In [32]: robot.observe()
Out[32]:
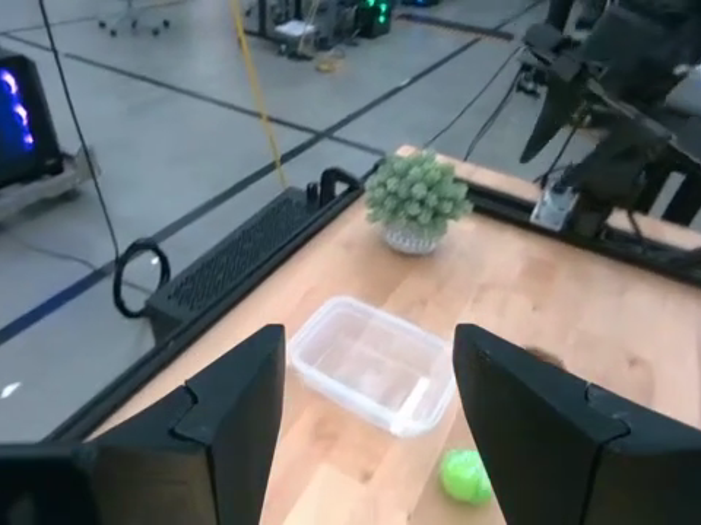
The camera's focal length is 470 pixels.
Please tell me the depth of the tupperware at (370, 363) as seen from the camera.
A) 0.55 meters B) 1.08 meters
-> A) 0.55 meters
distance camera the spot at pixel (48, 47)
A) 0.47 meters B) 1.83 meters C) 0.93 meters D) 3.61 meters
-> D) 3.61 meters
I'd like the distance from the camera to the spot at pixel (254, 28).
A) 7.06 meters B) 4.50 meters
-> B) 4.50 meters
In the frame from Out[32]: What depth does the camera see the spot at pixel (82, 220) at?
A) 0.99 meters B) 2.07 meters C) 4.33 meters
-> B) 2.07 meters
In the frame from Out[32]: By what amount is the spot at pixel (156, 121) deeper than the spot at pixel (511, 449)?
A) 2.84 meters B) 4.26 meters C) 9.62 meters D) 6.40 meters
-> A) 2.84 meters
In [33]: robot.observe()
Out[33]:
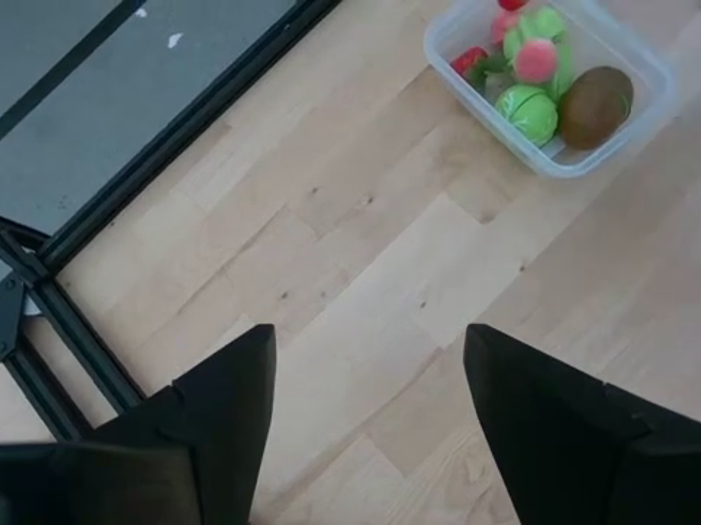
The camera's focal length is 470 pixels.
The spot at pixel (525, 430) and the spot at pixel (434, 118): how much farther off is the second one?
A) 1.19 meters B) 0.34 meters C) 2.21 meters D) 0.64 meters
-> B) 0.34 meters
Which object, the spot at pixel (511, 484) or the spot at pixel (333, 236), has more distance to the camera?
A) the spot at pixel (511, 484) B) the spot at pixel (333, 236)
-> B) the spot at pixel (333, 236)
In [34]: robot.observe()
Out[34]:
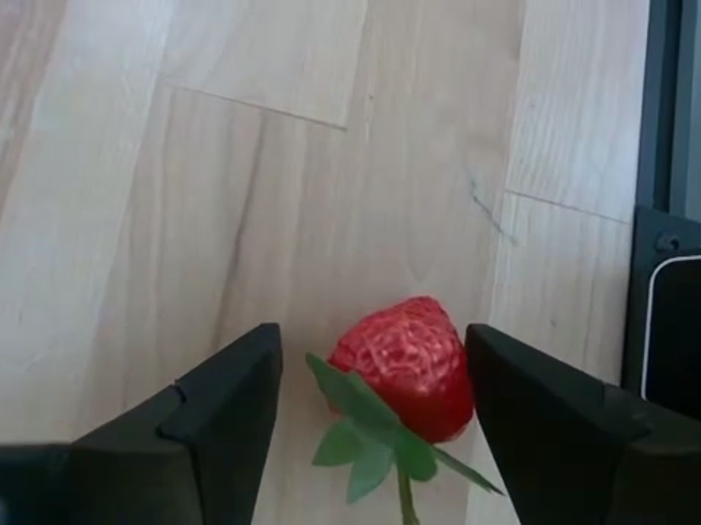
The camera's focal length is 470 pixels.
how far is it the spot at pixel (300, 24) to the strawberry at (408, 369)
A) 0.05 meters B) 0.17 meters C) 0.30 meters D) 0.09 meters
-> D) 0.09 meters
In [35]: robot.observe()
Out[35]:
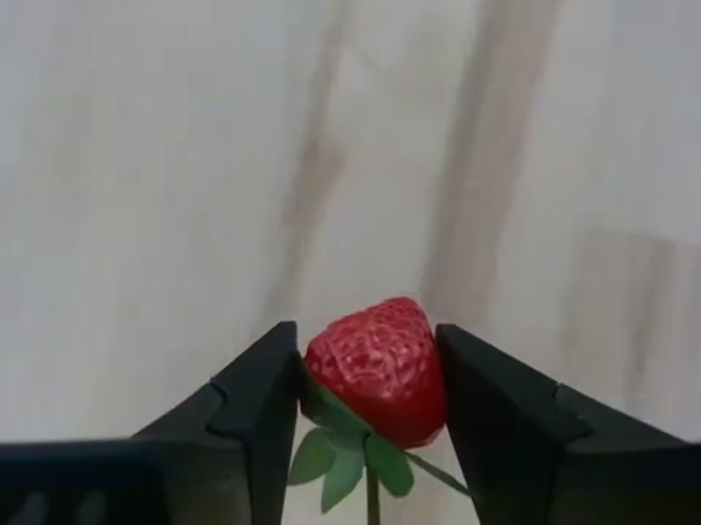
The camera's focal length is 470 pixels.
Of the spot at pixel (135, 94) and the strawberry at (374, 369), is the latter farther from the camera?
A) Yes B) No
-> B) No
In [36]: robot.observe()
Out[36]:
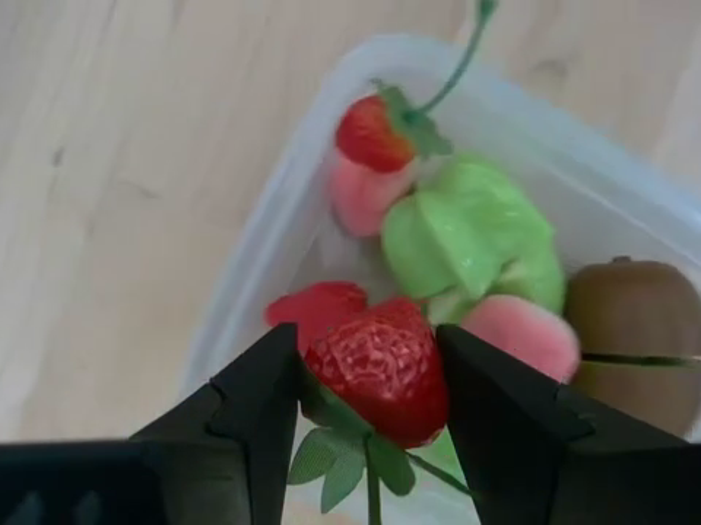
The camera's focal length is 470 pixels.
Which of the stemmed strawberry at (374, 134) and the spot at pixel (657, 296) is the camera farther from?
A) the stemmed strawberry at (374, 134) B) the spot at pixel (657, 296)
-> B) the spot at pixel (657, 296)
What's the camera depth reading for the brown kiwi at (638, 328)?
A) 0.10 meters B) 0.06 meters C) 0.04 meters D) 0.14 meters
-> D) 0.14 meters
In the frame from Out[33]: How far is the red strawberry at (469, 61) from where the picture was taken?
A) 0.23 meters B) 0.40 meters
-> B) 0.40 meters
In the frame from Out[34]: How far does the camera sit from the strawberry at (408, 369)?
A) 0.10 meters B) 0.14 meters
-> A) 0.10 meters
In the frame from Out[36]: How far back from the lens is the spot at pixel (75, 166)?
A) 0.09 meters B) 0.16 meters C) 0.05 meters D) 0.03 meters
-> B) 0.16 meters
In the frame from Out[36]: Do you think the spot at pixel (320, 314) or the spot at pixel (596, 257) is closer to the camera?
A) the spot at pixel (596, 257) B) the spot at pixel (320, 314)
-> B) the spot at pixel (320, 314)
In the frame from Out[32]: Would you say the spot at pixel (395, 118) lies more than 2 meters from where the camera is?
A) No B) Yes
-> B) Yes
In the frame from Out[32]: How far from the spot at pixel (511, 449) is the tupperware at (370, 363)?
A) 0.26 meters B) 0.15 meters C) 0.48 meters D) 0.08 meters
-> C) 0.48 meters
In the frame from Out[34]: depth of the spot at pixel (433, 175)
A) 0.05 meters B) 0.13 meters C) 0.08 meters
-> B) 0.13 meters
